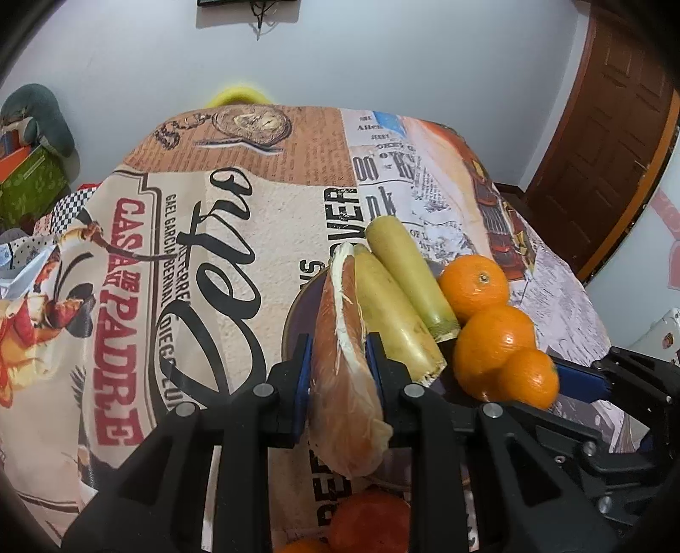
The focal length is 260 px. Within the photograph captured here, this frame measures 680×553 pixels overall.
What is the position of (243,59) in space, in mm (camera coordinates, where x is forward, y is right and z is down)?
(744, -398, -876)

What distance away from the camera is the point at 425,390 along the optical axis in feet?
0.25

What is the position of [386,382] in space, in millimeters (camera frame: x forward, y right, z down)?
(83, 16, 37)

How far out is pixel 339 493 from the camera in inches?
4.53

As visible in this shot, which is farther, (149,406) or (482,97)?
(482,97)

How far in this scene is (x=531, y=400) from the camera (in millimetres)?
83

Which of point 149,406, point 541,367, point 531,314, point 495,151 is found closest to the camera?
point 541,367

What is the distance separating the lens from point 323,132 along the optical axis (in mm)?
383

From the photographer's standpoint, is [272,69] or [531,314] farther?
[272,69]

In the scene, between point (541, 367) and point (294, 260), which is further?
point (294, 260)

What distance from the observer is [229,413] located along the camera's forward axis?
0.07m

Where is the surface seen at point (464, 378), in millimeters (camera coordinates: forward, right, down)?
(140, 77, 65)

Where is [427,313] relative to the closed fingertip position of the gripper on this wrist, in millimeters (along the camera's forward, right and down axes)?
(42, 60, -8)

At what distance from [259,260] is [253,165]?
0.15m

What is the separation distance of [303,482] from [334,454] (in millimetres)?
74

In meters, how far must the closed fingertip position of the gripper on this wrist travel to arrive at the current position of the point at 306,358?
0.04

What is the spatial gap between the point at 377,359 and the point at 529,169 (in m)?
2.32

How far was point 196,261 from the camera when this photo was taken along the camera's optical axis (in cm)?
19.2

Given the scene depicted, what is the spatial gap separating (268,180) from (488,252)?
277 mm

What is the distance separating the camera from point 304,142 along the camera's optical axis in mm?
356

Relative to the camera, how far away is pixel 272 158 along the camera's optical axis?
0.32 metres

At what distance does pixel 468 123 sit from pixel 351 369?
1681 millimetres

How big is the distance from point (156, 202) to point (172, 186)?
2.8 cm

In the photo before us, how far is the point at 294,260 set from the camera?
232 millimetres

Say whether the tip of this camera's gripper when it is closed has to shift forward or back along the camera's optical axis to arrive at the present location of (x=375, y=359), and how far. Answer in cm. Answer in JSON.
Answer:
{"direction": "back", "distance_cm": 3.4}

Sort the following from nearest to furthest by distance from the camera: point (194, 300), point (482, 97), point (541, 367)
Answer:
point (541, 367)
point (194, 300)
point (482, 97)

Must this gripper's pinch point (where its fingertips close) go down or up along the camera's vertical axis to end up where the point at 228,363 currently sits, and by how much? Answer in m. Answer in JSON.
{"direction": "down", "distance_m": 0.025}
